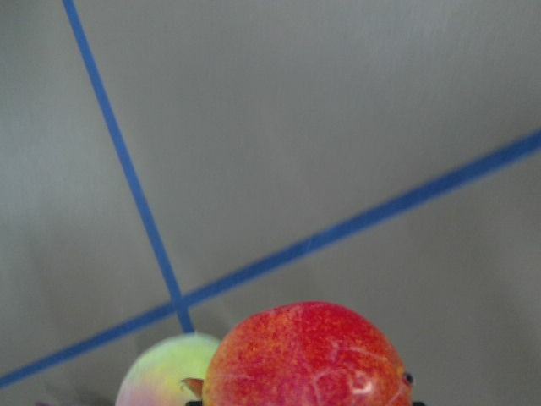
Input: Which is closer to where the photo was taken from, the spot at pixel 89,336 or the peach seen at 168,369?
a. the spot at pixel 89,336 b. the peach seen at 168,369
Output: b
Input: Which is closer to where the photo was taken from, the spot at pixel 73,41 or the spot at pixel 303,24?
a. the spot at pixel 73,41 b. the spot at pixel 303,24
Output: b
Input: Which is closer to where the photo was taken from, the spot at pixel 330,18 or the spot at pixel 176,323?
a. the spot at pixel 176,323 b. the spot at pixel 330,18
Output: b
Input: Which is closer to where the photo was taken from, the spot at pixel 182,301 or the spot at pixel 511,309?
a. the spot at pixel 511,309 b. the spot at pixel 182,301
Output: a
Input: How far apart are the peach seen at 168,369 and the spot at pixel 89,336 in real space, point to point?
a. 3 centimeters b. 2 centimeters c. 6 centimeters d. 13 centimeters
Output: d
